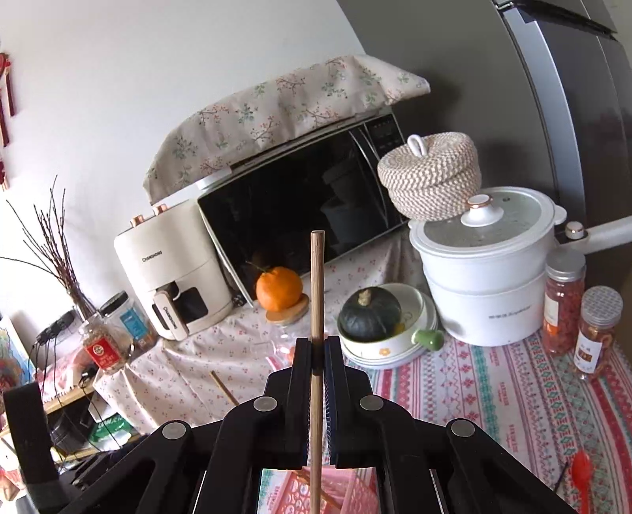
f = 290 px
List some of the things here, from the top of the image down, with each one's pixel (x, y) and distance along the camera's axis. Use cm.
woven lidded basket: [435, 182]; 37.1 cm
black microwave oven: [264, 214]; 56.2 cm
white air fryer: [168, 259]; 59.1 cm
white electric pot: [484, 266]; 31.6 cm
orange fruit: [278, 289]; 48.3 cm
glass jar: [120, 312]; 60.9 cm
white bowl: [418, 313]; 44.8 cm
dark green pumpkin: [372, 314]; 44.3 cm
glass jar: [98, 342]; 57.4 cm
glass jar: [277, 344]; 50.9 cm

